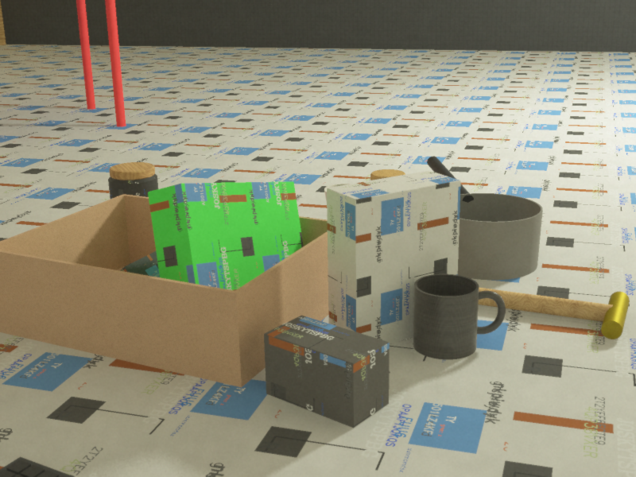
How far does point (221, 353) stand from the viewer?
101.8 cm

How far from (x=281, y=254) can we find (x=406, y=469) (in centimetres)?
42.3

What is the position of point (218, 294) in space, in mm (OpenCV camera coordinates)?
(-115, 65, 995)

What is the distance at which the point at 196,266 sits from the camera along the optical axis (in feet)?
3.49

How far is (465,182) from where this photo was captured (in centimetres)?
191.5

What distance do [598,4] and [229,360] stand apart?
3828mm

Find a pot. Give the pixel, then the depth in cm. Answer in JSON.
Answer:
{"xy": [495, 239], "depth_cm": 131.7}

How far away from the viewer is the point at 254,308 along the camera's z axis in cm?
102.3

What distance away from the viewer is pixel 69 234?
1296 mm

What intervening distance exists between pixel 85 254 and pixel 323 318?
15.71 inches

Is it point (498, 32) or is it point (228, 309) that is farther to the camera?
point (498, 32)

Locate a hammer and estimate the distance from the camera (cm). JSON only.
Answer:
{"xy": [569, 308], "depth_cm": 118.2}

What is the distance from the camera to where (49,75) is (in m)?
3.85

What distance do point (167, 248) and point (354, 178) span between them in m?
0.94

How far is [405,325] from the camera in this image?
3.708 feet

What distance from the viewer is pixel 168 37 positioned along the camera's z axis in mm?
5029

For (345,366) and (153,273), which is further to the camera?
(153,273)

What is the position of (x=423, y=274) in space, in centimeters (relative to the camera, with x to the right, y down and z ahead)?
(13.7, 4.7, 112.3)

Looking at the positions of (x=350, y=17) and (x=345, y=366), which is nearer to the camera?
(x=345, y=366)
